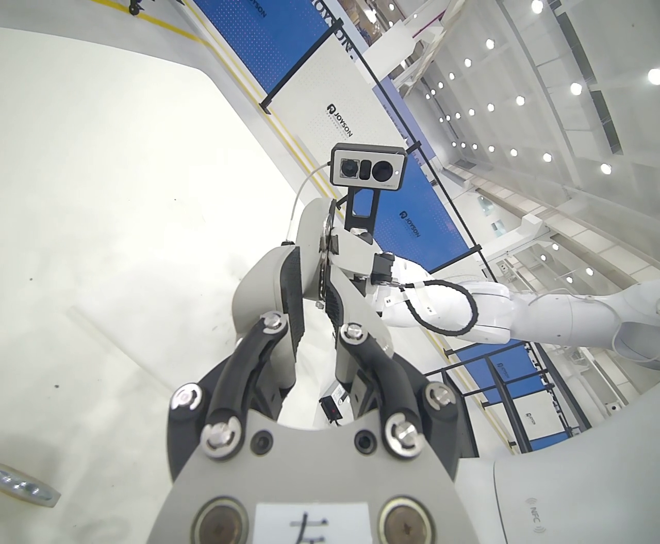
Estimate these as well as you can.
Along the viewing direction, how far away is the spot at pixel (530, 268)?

Approximately 5577 millimetres

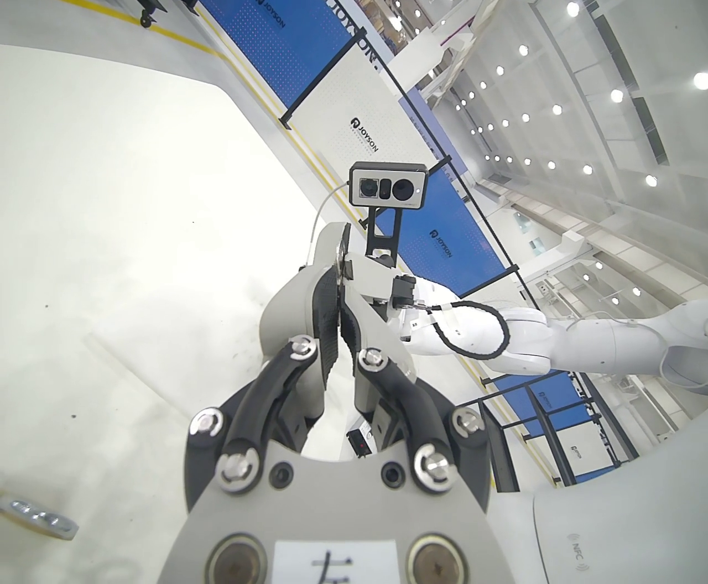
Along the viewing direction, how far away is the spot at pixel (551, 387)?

Approximately 3326 millimetres

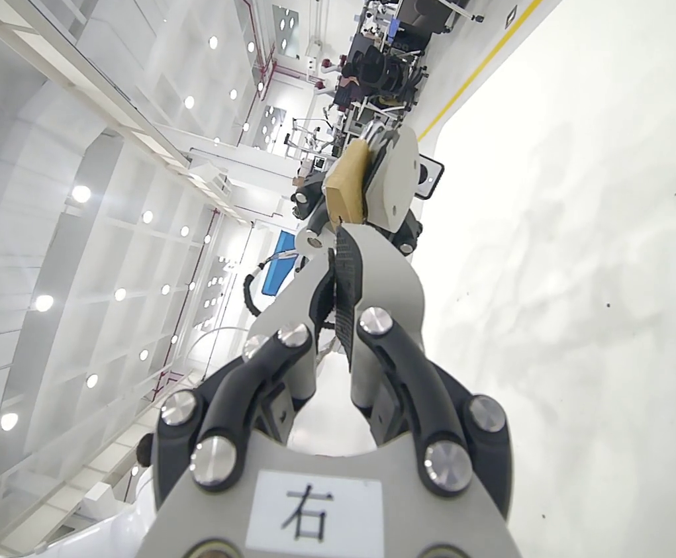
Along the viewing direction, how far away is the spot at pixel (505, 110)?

Approximately 403 millimetres

